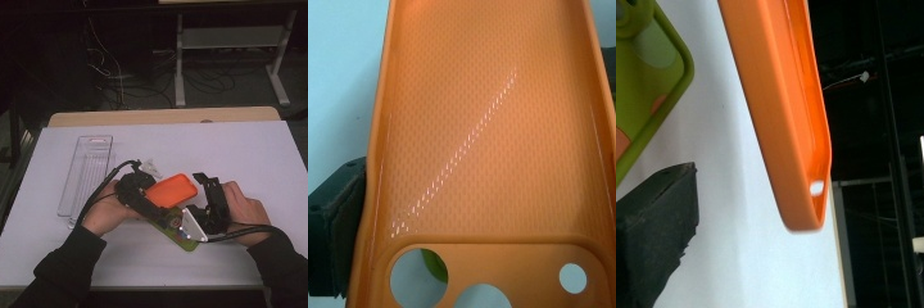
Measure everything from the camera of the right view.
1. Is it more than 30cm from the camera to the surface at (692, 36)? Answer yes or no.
No.
